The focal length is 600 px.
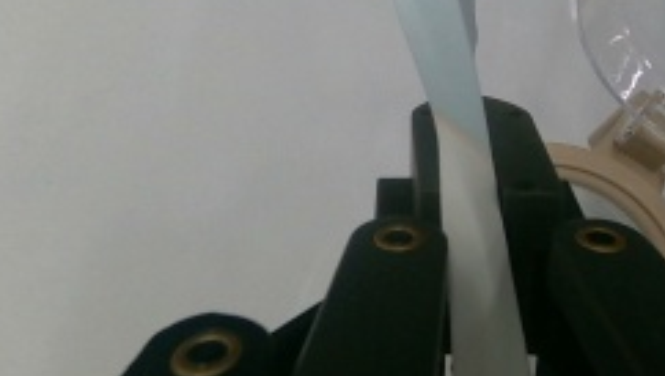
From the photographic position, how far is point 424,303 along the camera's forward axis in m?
0.07

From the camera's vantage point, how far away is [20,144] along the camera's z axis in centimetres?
27.3

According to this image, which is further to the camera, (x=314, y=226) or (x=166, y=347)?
(x=314, y=226)

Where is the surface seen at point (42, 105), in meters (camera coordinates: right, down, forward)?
(-0.122, -0.036, 0.276)

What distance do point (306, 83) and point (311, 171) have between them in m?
0.04

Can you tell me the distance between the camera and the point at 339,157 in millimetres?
254

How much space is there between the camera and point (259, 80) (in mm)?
266

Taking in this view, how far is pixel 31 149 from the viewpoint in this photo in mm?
272

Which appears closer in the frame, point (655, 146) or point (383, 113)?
point (655, 146)

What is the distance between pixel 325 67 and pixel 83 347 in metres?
0.15

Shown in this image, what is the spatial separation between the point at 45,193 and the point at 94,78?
0.05 metres

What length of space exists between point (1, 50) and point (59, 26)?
26 mm

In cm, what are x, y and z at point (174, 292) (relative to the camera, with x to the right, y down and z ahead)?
(-6.1, 4.1, 25.0)

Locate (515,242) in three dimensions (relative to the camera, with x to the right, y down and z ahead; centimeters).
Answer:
(2.7, 0.8, 8.5)

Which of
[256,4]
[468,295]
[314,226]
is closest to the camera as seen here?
[468,295]

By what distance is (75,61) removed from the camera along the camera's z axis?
0.28 metres

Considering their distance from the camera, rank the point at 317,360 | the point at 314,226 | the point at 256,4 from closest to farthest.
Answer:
the point at 317,360 < the point at 314,226 < the point at 256,4

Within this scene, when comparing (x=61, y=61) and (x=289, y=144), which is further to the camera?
(x=61, y=61)

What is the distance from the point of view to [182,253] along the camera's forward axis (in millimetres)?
253

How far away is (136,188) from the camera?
262mm

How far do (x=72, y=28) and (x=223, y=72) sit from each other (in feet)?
0.24

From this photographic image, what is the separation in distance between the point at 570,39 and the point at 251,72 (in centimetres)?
14.3

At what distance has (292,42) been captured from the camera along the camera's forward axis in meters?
0.27
